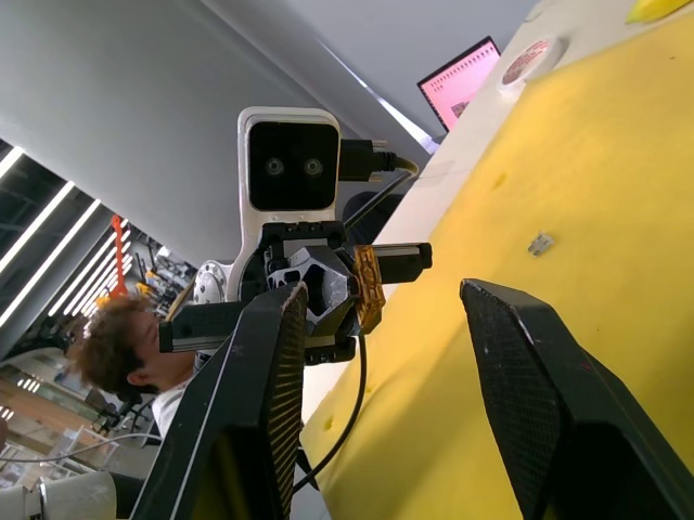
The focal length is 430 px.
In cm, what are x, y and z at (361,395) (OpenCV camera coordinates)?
(1.5, 12.9, 39.3)

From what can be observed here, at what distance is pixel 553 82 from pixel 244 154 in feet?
1.445

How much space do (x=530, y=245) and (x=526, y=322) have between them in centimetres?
28.7

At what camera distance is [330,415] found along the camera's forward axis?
0.436m

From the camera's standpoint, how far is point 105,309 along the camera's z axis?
907mm

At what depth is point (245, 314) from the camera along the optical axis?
77 millimetres

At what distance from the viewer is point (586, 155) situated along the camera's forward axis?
353mm

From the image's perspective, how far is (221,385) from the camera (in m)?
0.062

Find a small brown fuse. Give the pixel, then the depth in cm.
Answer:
(540, 244), 32.7 cm

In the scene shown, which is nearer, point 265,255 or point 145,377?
point 265,255

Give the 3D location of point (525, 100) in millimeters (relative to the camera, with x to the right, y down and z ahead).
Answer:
(222, -192, 525)

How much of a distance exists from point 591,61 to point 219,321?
1.569 feet

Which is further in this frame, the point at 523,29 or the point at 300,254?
the point at 523,29

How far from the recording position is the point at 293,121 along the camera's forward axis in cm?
19.2

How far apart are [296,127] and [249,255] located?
0.209 ft

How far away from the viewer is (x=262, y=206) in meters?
0.202

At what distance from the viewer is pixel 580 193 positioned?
327mm

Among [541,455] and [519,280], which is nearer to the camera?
[541,455]
